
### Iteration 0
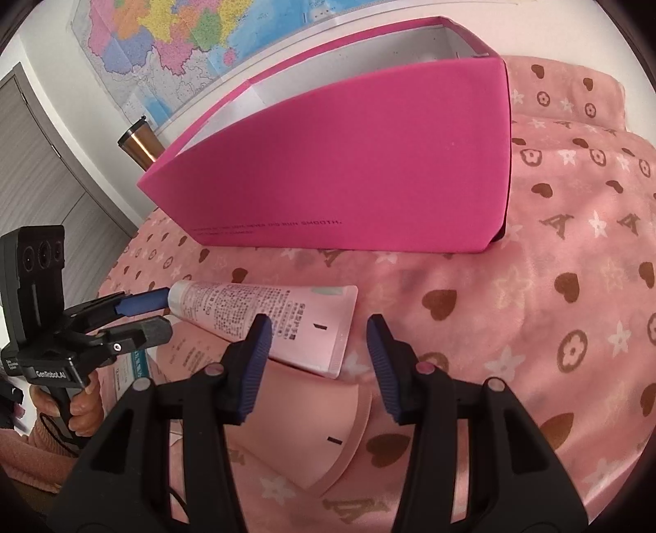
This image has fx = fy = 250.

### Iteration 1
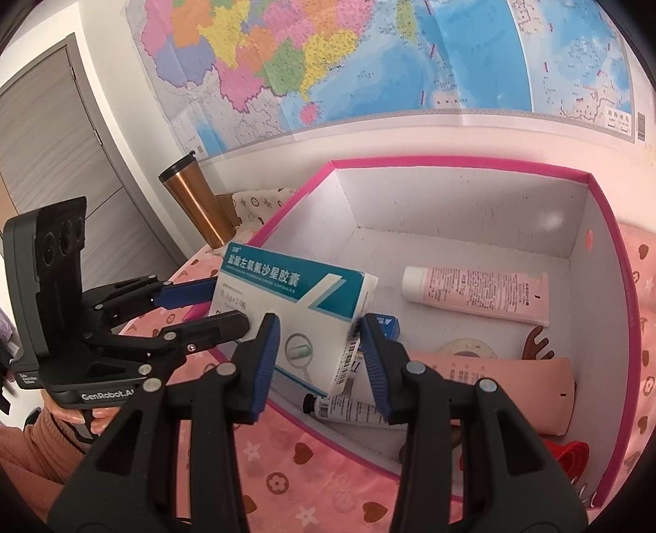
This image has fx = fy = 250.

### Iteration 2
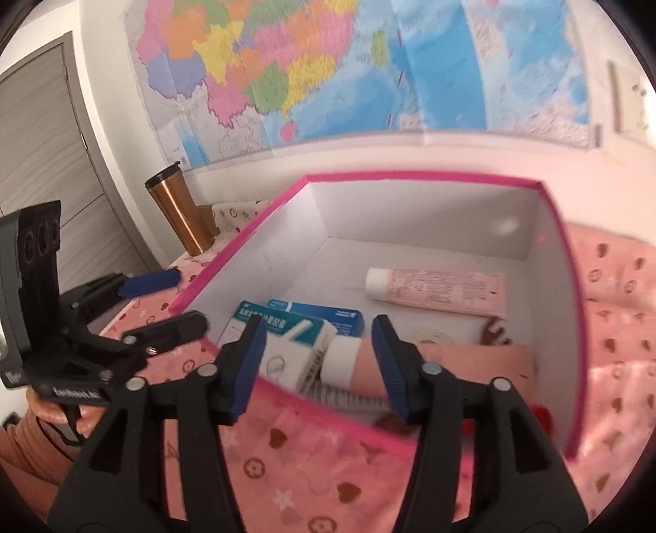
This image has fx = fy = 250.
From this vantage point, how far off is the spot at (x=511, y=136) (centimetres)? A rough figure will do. Approximately 18 centimetres.
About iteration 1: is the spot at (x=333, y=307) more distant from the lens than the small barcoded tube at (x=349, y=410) no
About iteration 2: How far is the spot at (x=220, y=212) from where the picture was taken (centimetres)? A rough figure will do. Its depth is about 53 centimetres.
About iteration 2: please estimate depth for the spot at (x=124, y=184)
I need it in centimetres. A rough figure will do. Maybe 105 centimetres.
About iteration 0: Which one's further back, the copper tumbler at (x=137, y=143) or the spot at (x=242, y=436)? It would be the copper tumbler at (x=137, y=143).
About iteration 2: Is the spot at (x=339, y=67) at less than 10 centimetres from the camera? no
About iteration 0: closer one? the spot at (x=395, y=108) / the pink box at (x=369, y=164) The spot at (x=395, y=108) is closer.
